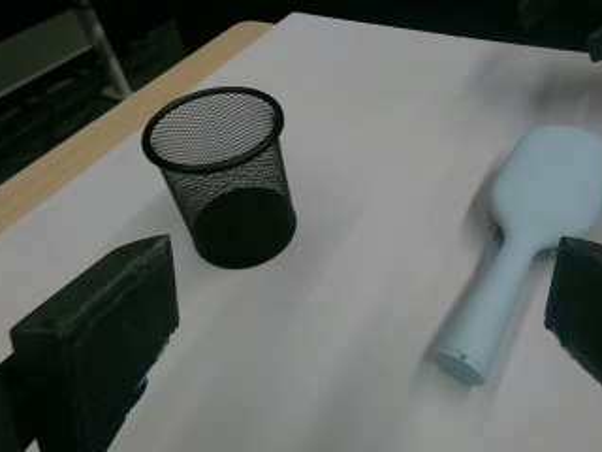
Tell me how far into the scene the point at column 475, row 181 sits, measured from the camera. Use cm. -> 34.2
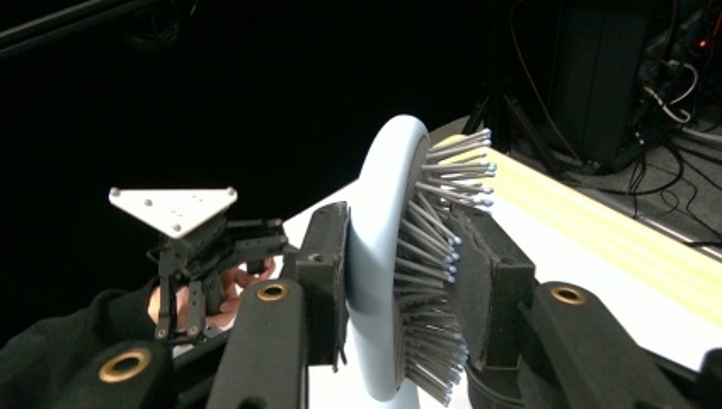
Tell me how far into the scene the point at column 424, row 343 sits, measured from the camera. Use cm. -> 12.2
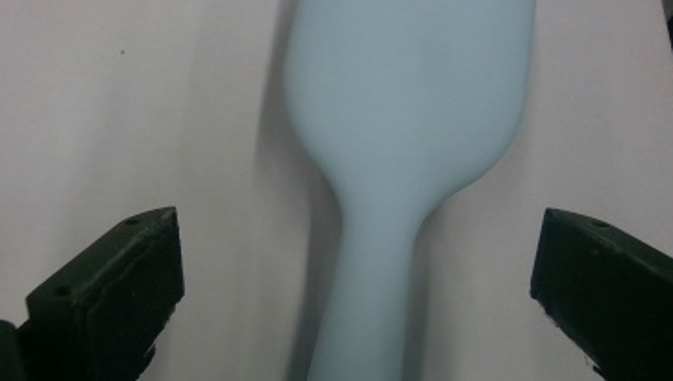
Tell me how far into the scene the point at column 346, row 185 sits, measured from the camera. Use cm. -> 11.0
